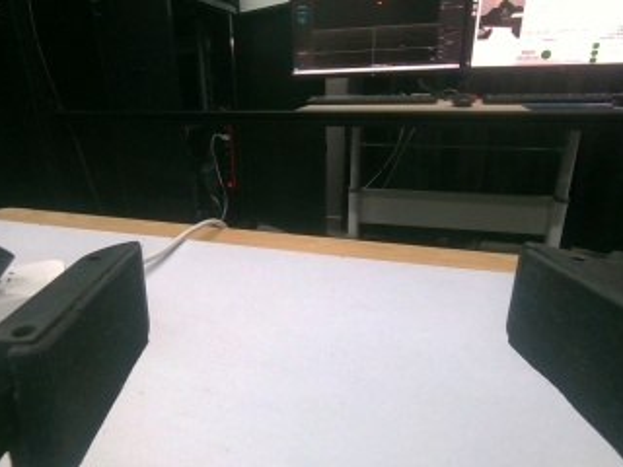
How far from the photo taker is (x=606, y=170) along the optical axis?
2.124 metres

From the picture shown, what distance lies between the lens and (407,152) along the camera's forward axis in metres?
2.236

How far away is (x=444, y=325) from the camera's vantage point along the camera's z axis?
31.7 centimetres

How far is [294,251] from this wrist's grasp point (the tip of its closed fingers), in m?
0.339

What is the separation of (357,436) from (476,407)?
0.233 feet

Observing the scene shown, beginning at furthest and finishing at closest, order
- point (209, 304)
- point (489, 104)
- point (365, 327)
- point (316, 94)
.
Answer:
point (316, 94) > point (489, 104) > point (209, 304) > point (365, 327)

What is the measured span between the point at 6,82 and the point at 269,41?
1190 mm

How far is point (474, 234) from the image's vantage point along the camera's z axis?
2271 mm

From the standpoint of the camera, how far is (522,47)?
1528mm

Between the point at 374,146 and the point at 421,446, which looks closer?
the point at 421,446

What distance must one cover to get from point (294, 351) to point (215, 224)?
0.308 m

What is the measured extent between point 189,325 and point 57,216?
0.414m

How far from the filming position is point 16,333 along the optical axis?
61 millimetres

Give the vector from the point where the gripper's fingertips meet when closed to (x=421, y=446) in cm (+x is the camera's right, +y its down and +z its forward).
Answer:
(5.3, 9.8, 9.9)

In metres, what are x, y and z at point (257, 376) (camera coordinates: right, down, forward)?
(-0.033, 0.088, 0.259)

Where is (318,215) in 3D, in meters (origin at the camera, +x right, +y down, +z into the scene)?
(0.032, -0.097, 2.239)

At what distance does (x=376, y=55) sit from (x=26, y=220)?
55.95 inches

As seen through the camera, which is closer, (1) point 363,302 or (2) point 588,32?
(1) point 363,302

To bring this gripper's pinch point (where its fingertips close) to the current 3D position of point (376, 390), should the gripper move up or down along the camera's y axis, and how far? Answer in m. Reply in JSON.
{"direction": "down", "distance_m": 0.085}

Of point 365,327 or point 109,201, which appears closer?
point 365,327

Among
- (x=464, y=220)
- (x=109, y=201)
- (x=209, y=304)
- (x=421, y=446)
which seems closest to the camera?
(x=421, y=446)

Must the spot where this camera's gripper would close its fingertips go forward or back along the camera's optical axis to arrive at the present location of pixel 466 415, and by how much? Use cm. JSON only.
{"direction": "forward", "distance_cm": 12.0}

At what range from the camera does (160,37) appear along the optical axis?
1.554 metres

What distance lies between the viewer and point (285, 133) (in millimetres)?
2219

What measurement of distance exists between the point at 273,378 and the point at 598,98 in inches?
59.45

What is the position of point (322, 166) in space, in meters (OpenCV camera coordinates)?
(0.050, -0.338, 2.141)

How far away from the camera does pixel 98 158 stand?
1.566 meters
